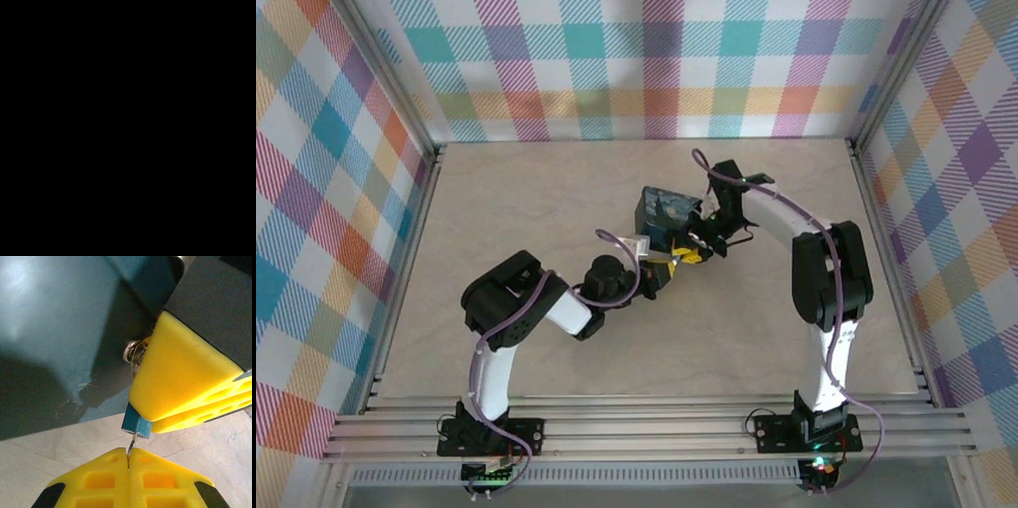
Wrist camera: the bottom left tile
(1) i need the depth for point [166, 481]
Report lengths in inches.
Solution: That's 2.8 in.
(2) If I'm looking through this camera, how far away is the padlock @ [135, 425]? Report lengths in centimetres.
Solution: Maybe 8.5 cm.
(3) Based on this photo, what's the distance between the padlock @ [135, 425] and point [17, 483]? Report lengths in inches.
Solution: Around 3.3 in, point to point.
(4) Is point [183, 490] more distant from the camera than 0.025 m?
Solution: yes
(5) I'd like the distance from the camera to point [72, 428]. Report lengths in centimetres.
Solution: Roughly 16.3 cm.
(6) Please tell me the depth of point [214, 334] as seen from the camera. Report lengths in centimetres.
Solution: 6.7 cm from the camera.
